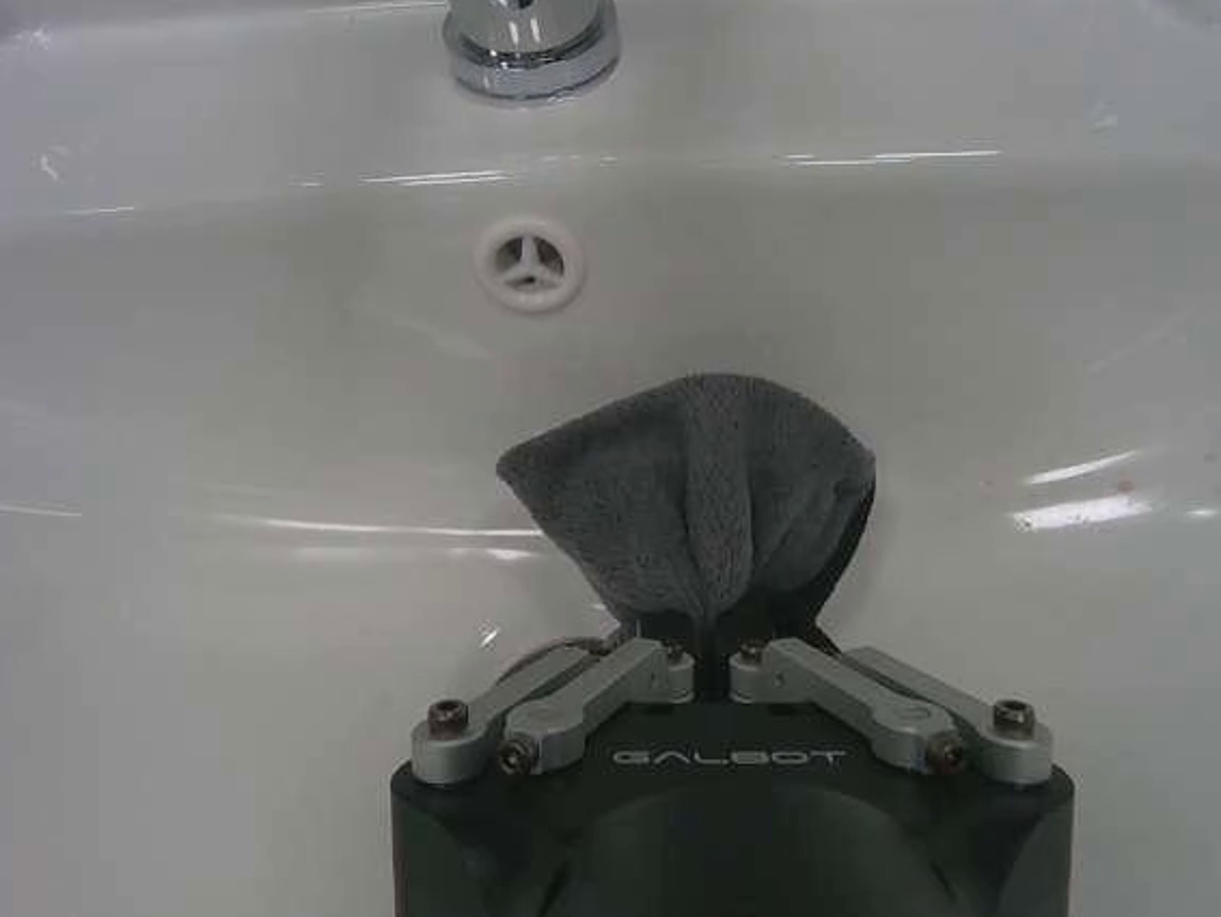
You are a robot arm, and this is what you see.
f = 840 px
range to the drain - 21.0 cm.
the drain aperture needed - 2.7 cm.
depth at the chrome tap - 21.0 cm.
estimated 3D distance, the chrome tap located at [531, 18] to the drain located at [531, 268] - 6.3 cm.
